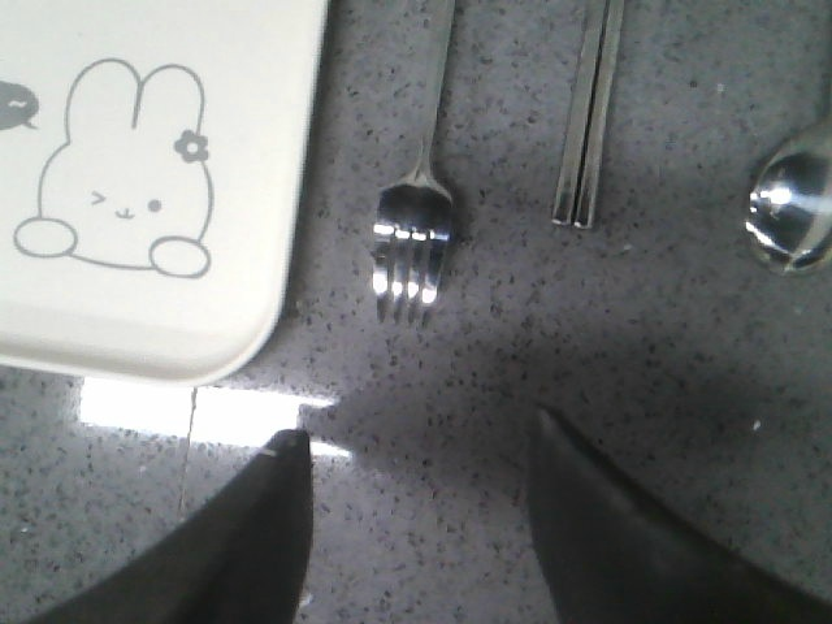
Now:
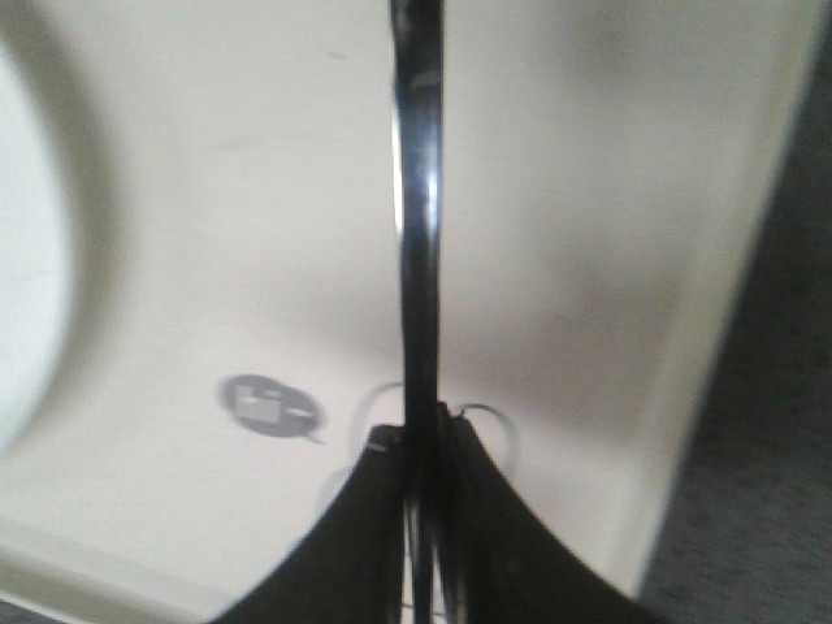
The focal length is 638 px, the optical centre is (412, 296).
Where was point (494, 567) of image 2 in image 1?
on the gripper
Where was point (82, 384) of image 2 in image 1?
out of view
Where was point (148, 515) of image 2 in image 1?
out of view
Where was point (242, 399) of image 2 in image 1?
out of view
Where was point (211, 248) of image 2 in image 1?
out of view
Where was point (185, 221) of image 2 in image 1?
out of view
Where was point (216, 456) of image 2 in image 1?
out of view
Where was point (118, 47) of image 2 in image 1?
out of view
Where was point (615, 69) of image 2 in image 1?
out of view
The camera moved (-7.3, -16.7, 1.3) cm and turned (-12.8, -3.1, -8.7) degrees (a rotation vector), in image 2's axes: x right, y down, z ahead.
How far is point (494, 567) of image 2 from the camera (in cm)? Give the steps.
Same point in image 1: it moves with the camera, so can't triangulate
Depth by eye: about 7.0 cm
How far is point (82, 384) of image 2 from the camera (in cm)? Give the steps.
Same point in image 1: out of view, so can't triangulate
Depth by eye: about 19.6 cm
